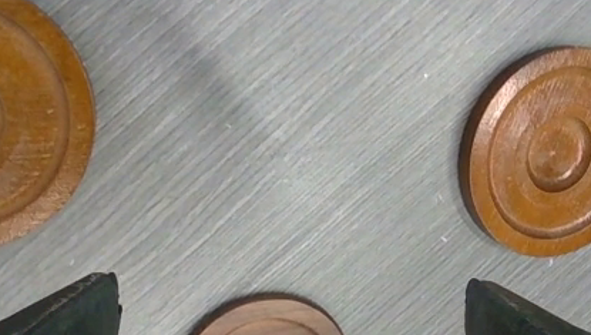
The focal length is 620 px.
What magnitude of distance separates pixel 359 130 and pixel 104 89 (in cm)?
11.6

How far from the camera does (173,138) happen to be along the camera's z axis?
273 millimetres

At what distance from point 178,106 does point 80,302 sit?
15.7 centimetres

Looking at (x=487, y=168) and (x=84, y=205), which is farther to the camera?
(x=487, y=168)

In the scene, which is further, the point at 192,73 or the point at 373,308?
the point at 373,308

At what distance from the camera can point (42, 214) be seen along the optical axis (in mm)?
256

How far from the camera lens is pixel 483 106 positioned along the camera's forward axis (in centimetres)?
30.0

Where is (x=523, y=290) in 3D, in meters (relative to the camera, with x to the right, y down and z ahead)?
(0.129, 0.069, 0.342)

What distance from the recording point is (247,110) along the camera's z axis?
0.278 meters

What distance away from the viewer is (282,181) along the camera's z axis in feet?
0.953

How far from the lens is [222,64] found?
271 millimetres

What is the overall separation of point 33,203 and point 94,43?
0.230 feet

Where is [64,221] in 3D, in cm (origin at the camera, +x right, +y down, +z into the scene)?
(-10.1, 2.4, 26.8)

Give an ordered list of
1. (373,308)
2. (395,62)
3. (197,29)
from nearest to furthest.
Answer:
(197,29)
(395,62)
(373,308)

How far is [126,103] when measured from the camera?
10.41 inches

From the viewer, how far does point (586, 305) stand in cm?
35.6

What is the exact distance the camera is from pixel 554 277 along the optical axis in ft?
1.134

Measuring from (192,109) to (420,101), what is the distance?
0.357ft

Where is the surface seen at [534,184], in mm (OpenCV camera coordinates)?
(124, 9, 317)

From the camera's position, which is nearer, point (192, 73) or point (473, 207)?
point (192, 73)

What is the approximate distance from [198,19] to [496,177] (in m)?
0.163

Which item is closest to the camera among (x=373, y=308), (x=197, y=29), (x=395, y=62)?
(x=197, y=29)

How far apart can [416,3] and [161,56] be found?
0.387ft
